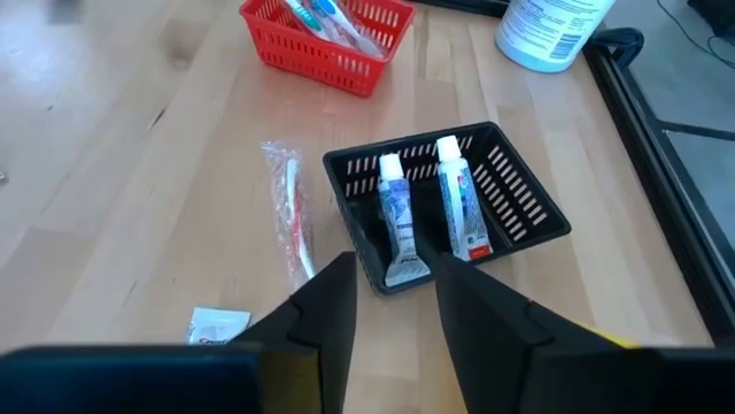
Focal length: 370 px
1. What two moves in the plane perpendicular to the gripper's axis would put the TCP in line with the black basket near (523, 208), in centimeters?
12 to the right; 5 down
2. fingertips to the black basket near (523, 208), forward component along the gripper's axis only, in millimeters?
182
